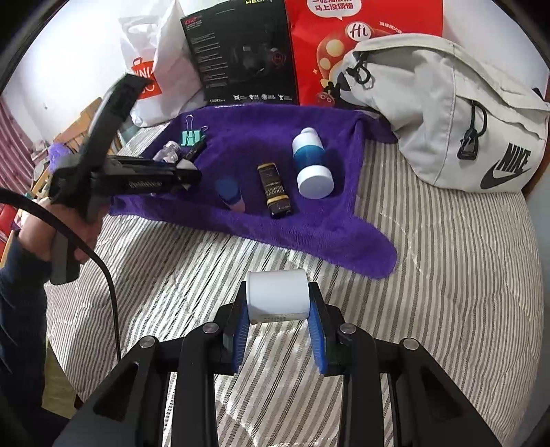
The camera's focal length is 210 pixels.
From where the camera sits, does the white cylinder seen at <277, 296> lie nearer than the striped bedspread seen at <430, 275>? yep
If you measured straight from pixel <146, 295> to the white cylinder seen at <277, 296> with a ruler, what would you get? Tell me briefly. About 0.178 metres.
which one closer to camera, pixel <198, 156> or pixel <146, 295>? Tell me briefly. Pixel <146, 295> is closest.
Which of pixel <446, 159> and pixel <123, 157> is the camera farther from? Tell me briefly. Pixel <123, 157> sits farther back.
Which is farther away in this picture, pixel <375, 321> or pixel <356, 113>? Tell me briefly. The more distant is pixel <356, 113>.
